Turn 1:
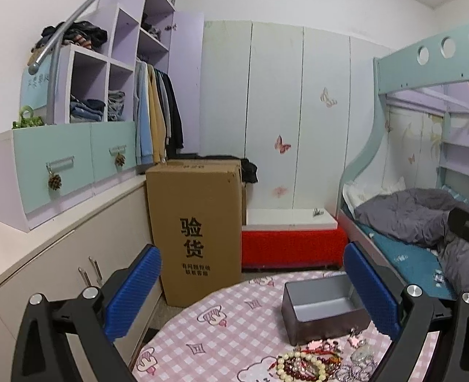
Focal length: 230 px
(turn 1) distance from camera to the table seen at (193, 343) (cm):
29.7
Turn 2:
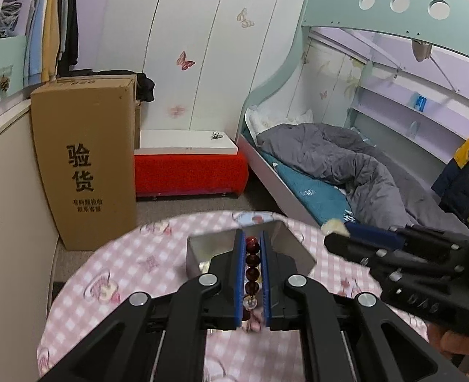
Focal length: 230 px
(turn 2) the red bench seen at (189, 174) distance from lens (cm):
137.9
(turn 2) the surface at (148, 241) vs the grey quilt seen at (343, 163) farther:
grey quilt seen at (343, 163)
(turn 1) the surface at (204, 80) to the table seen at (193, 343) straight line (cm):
160.4
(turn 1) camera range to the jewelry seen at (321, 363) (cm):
24.1
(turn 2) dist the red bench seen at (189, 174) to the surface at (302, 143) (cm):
75.0
